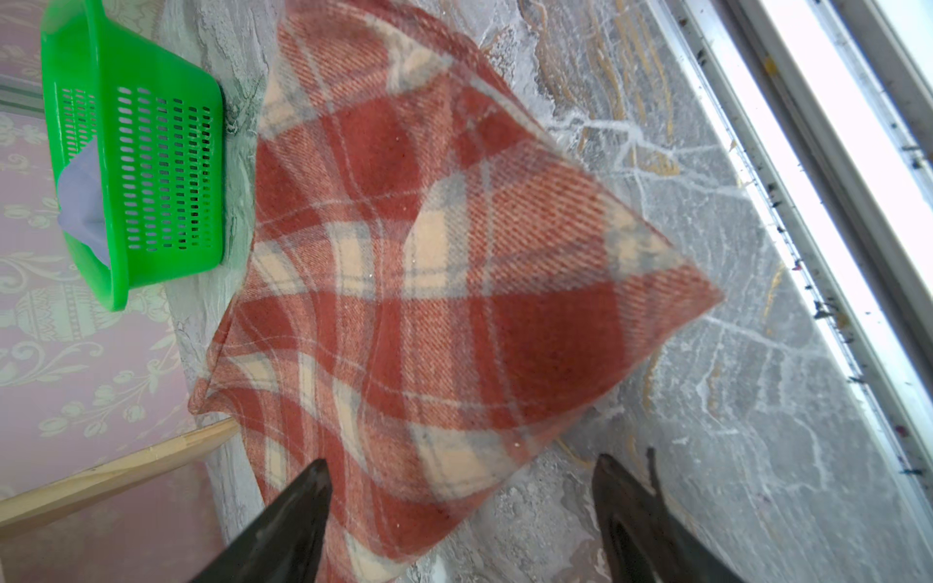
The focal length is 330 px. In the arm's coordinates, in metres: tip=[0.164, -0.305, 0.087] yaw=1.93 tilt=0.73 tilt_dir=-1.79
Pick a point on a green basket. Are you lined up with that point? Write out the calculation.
Green basket: pixel (128, 94)
Where the gripper would land if lowered straight down: (509, 430)
Gap right in the picture ≈ -0.342 m
Gap up in the picture ≈ 0.185 m
Picture right, in the arm's axes = (cos(yaw), sin(yaw)) = (cos(1.93), sin(1.93)) = (-0.352, 0.936)
Picture up, in the arm's axes = (-sin(yaw), cos(yaw)) = (-0.936, -0.352)
Move = gap right · picture right + gap up · picture up = -0.342 · (-0.352, 0.936) + 0.185 · (-0.936, -0.352) = (-0.053, -0.385) m
Target = tip + move = (0.164, -0.305) + (-0.053, -0.385) = (0.111, -0.690) m
Distance to move = √((-0.053)² + (-0.385)²) = 0.389 m
Lined up (within 0.02 m)? 0.389 ≥ 0.02, so no
